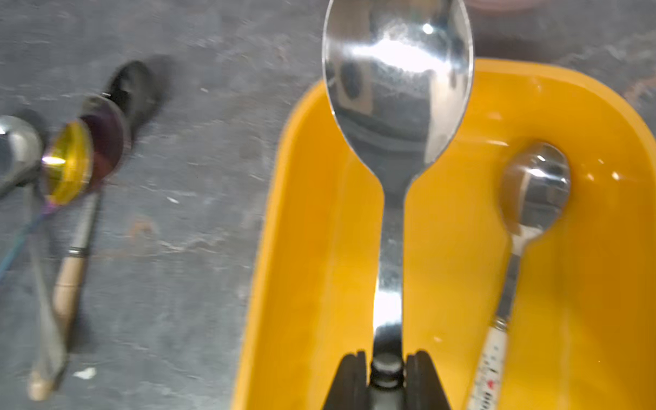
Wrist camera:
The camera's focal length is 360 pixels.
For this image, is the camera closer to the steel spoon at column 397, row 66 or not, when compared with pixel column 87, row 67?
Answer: yes
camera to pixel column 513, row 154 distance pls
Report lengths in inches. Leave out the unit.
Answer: 7.6
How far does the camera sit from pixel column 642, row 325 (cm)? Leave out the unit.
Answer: 13.2
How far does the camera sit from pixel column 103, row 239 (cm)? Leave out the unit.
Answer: 26.4
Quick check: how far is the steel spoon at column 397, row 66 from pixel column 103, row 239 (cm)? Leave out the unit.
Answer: 23.9
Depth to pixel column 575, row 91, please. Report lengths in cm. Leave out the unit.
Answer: 13.9
